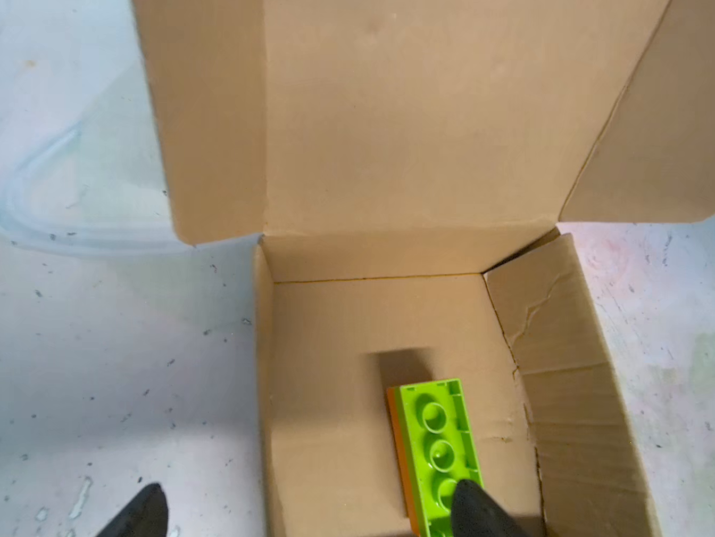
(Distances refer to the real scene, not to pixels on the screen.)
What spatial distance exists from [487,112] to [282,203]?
83 millimetres

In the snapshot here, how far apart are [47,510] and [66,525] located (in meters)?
0.011

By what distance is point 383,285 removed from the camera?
0.719 feet

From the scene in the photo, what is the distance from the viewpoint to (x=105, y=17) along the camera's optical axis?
0.225m

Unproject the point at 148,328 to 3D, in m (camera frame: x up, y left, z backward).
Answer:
(-0.030, 0.111, -0.174)

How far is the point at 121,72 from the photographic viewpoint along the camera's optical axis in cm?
21.5

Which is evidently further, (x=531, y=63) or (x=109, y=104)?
(x=109, y=104)

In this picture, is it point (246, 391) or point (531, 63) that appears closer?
point (531, 63)

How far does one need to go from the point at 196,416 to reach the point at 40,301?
0.324ft

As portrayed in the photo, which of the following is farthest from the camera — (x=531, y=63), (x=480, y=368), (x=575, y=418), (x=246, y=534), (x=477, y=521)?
(x=480, y=368)

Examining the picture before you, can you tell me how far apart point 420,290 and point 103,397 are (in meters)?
0.181

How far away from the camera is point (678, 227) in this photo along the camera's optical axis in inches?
11.95

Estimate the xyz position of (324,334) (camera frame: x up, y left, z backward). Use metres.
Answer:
(-0.035, 0.020, -0.200)

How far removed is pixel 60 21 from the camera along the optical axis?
0.705ft

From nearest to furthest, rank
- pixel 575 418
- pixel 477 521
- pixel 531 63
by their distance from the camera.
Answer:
pixel 477 521 < pixel 531 63 < pixel 575 418

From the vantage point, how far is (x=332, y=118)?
0.127m

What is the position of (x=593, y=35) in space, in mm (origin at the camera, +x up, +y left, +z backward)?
(71, -77, -137)

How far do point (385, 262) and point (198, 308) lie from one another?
105mm

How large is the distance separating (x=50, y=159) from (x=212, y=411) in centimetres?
16.4

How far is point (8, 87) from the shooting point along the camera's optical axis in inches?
7.57

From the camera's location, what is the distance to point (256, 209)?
13.5 cm

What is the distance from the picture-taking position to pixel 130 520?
0.069m

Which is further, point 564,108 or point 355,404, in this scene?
point 355,404
